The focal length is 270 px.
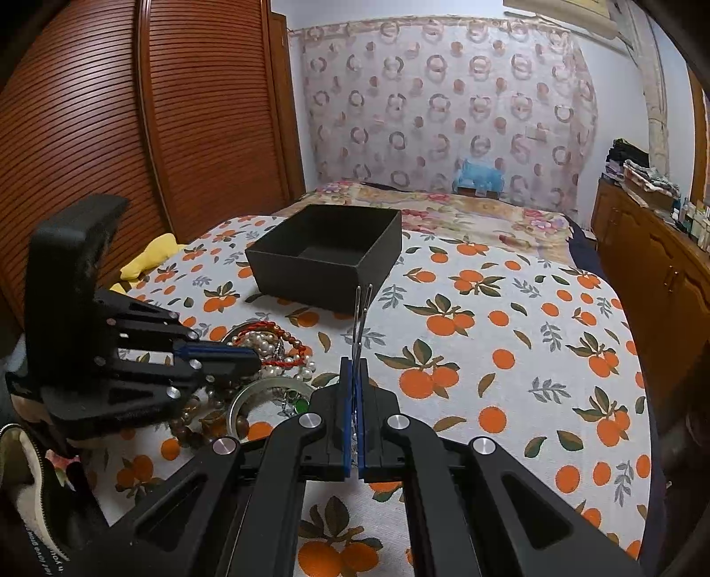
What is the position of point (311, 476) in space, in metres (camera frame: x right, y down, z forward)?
(-0.012, 0.052, 0.067)

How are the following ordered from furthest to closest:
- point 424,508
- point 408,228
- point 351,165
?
point 351,165 → point 408,228 → point 424,508

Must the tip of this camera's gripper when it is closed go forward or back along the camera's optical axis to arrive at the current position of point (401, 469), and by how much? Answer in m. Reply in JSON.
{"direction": "back", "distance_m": 0.064}

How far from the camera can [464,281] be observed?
28.0 cm

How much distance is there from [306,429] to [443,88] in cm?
218.2

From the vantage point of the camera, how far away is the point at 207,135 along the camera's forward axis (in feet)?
2.755

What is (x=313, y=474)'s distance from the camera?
67 millimetres

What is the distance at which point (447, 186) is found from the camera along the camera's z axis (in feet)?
6.293

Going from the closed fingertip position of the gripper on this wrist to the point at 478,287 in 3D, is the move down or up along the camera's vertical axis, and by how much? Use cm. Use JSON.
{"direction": "up", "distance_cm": 4.9}

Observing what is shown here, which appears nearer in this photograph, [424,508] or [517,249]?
[424,508]

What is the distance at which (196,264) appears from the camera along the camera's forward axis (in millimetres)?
382

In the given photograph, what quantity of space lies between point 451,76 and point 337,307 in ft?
6.793

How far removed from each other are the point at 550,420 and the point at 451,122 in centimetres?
208.6

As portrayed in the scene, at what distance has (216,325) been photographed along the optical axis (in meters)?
0.264

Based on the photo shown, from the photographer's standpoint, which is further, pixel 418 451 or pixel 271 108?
pixel 271 108

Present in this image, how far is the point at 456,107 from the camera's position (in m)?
1.513

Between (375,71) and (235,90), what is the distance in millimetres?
1251

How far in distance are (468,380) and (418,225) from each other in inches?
39.01

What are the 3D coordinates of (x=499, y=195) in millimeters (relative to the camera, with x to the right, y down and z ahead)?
(1036, -737, 1647)

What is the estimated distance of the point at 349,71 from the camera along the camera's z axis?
1.592 meters

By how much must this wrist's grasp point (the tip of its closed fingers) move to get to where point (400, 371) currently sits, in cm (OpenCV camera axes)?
(3.4, 1.9, 7.4)

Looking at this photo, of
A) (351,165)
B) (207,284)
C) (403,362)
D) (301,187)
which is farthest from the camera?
(301,187)

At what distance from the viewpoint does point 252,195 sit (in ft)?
3.872

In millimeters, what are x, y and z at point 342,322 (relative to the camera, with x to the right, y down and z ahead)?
(-10, 22, 250)

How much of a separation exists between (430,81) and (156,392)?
220.8 centimetres

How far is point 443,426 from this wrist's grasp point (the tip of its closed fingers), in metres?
0.083

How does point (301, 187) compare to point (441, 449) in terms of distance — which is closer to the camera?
point (441, 449)
